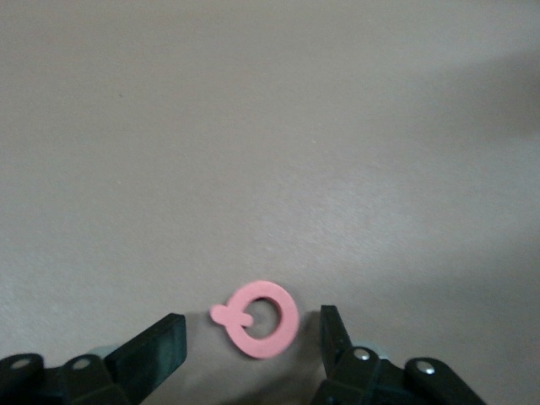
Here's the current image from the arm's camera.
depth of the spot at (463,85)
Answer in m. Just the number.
0.206
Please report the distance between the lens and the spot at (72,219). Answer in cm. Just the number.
15.1
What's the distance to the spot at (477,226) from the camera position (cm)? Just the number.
17.7
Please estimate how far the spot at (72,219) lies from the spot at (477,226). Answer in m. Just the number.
0.207
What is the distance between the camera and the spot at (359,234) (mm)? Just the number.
167
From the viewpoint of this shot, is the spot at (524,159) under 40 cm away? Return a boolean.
True
